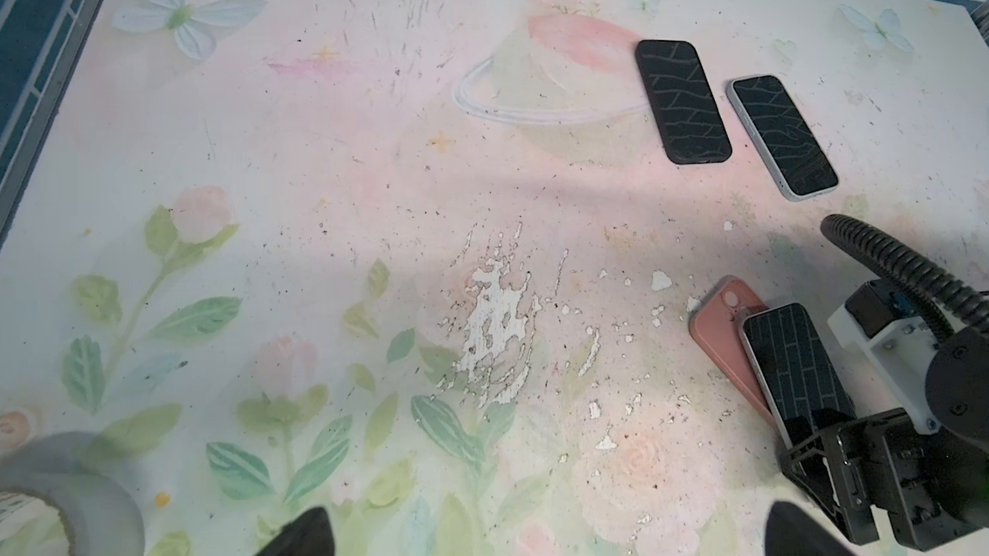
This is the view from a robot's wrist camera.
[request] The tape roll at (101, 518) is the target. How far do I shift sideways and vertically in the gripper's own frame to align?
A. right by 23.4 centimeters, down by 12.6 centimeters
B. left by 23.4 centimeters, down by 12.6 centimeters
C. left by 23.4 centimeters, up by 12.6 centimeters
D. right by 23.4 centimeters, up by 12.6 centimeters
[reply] B
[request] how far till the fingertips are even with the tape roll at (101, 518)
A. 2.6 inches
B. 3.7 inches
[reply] B
